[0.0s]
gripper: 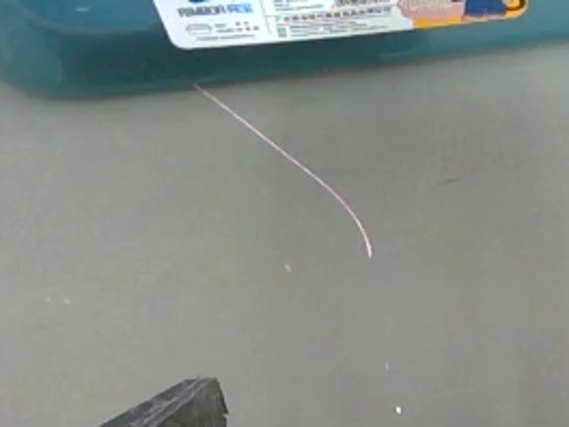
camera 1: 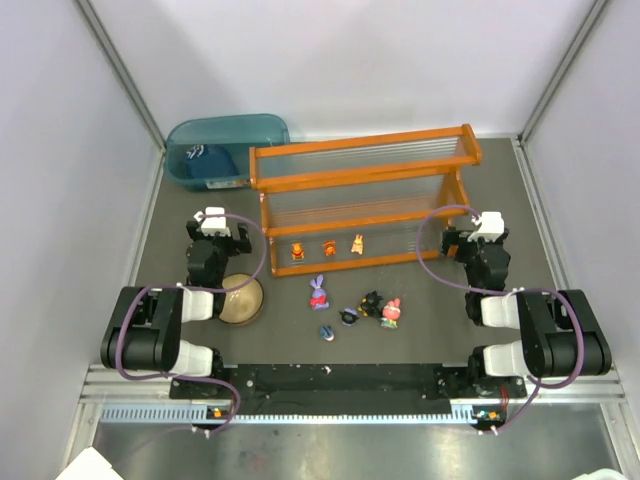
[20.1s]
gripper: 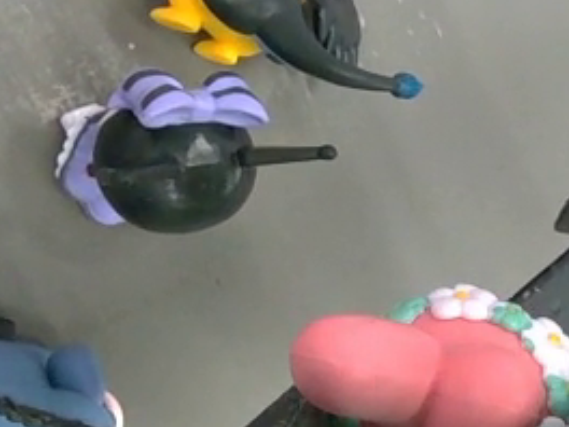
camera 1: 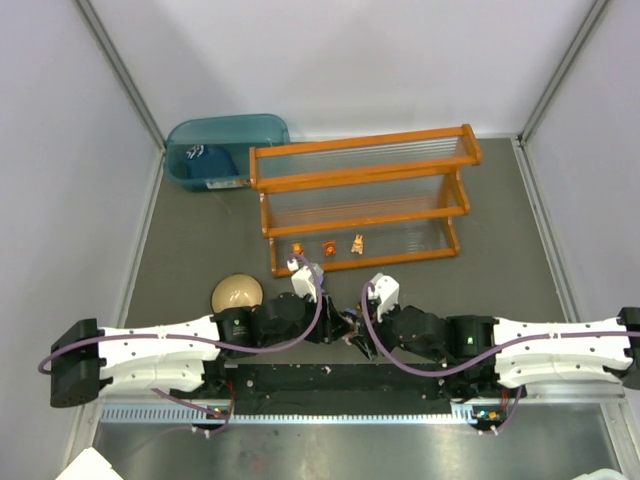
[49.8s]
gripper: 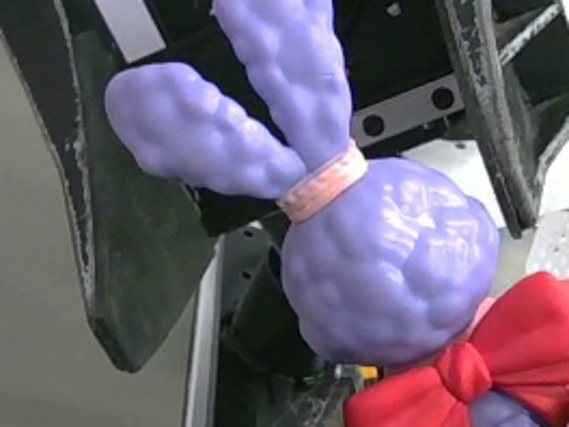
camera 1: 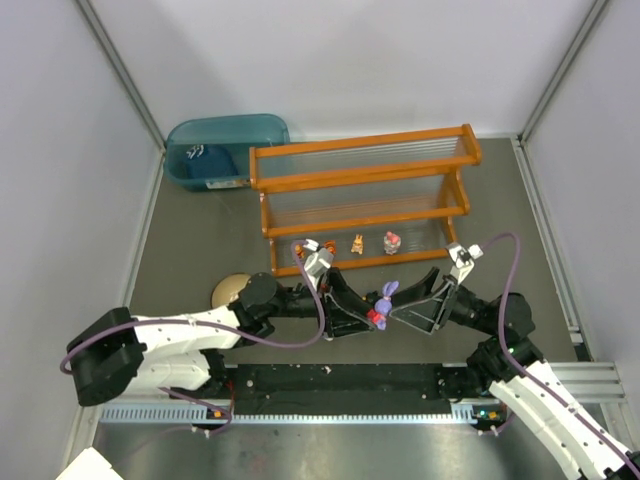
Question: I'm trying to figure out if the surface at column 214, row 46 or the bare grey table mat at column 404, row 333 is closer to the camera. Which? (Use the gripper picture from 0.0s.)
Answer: the bare grey table mat at column 404, row 333

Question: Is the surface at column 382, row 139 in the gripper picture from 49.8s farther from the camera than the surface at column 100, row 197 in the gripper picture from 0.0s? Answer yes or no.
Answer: no

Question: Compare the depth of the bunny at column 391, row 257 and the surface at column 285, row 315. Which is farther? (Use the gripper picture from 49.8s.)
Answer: the surface at column 285, row 315

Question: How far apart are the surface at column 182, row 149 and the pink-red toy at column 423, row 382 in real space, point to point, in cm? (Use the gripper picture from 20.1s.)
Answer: about 9.3 cm

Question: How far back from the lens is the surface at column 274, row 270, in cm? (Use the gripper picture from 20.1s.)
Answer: about 25.4 cm

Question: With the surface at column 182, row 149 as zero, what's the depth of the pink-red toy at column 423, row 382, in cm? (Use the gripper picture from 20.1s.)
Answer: about -7.5 cm

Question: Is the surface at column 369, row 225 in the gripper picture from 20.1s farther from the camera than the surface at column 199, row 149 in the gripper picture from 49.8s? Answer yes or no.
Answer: yes

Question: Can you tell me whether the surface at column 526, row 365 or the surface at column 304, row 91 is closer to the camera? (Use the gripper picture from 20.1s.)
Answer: the surface at column 526, row 365

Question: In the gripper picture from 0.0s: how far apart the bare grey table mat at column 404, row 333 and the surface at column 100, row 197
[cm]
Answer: about 12.5 cm

